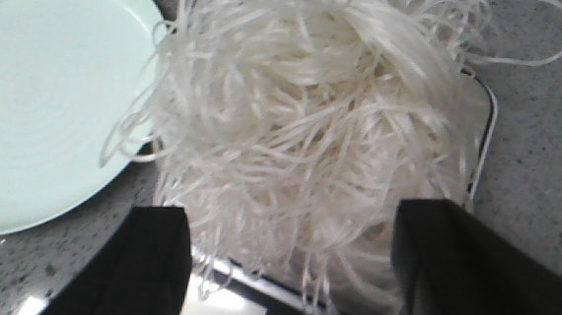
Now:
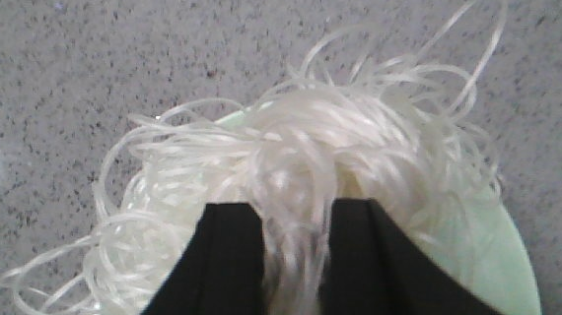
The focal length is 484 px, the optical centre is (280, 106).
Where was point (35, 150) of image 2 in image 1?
out of view
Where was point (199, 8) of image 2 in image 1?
out of view
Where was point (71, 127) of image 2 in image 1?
out of view
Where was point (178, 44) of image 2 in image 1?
out of view
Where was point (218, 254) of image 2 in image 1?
on the gripper
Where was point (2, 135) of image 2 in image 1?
out of view
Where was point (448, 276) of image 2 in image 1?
on the gripper
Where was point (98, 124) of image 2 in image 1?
out of view
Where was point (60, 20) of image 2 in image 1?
out of view
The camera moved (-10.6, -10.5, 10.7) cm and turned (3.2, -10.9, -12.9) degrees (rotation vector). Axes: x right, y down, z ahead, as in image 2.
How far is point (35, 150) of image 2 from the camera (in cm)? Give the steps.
In image 1: out of view, so can't triangulate
Estimated depth ≈ 27.5 cm
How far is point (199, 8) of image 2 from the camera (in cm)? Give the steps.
In image 1: out of view, so can't triangulate
Estimated depth ≈ 31.5 cm
